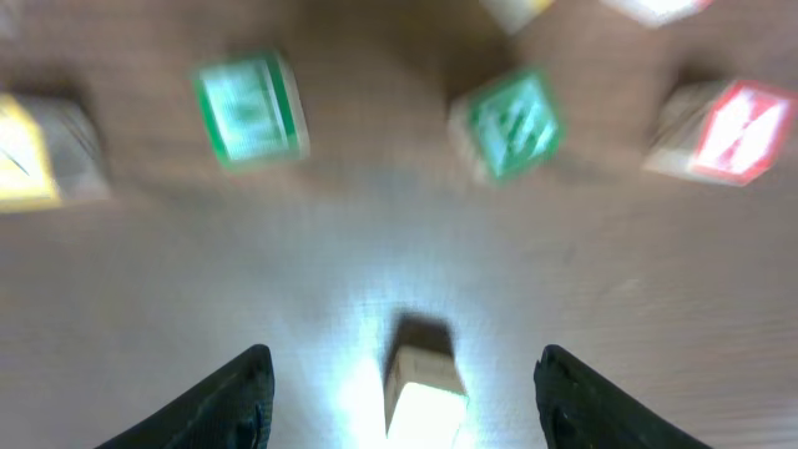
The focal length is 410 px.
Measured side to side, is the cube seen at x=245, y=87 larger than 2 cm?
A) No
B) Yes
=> B
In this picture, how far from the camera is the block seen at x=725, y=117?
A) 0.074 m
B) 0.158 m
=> B
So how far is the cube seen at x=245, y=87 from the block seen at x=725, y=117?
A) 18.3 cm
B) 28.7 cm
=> A
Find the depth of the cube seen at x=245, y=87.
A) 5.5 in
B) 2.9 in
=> A
